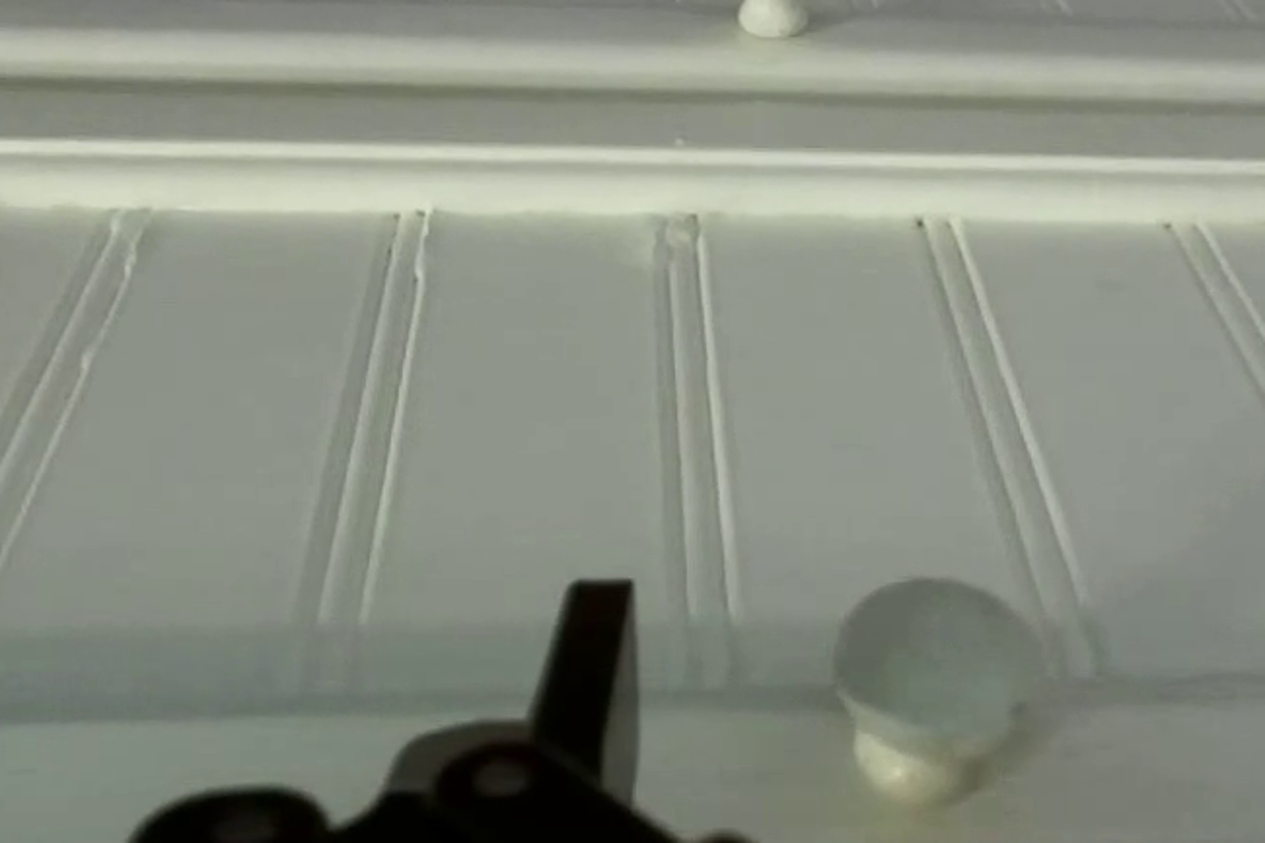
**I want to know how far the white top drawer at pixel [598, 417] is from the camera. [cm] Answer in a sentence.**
The camera sees the white top drawer at pixel [598, 417] at a depth of 25.2 cm.

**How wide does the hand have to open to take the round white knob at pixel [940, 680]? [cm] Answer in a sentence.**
The span of the round white knob at pixel [940, 680] from edge to edge is 2.8 cm.

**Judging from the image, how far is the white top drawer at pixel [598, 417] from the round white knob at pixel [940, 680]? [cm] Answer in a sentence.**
The distance separating the white top drawer at pixel [598, 417] and the round white knob at pixel [940, 680] is roughly 9.9 cm.

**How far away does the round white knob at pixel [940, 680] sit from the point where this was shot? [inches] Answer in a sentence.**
The round white knob at pixel [940, 680] is at a depth of 6.9 in.

